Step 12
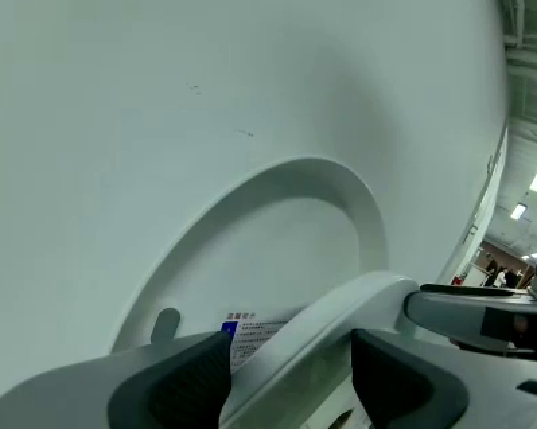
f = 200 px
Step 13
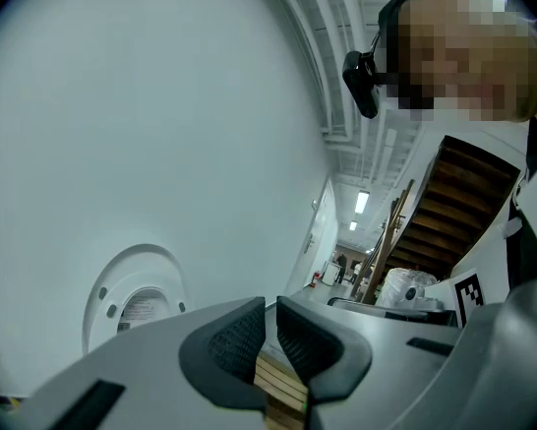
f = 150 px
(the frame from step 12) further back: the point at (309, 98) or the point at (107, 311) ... The point at (309, 98).
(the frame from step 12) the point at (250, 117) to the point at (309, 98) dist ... 8 centimeters.
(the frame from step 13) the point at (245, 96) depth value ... 66 centimeters.
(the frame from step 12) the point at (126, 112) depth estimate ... 14 centimeters.
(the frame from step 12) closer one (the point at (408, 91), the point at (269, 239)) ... The point at (269, 239).
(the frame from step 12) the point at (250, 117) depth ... 19 centimeters.
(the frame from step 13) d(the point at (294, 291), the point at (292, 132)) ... 245 centimeters.
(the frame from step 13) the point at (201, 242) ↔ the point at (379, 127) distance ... 190 centimeters.
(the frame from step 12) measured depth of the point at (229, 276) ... 19 centimeters.
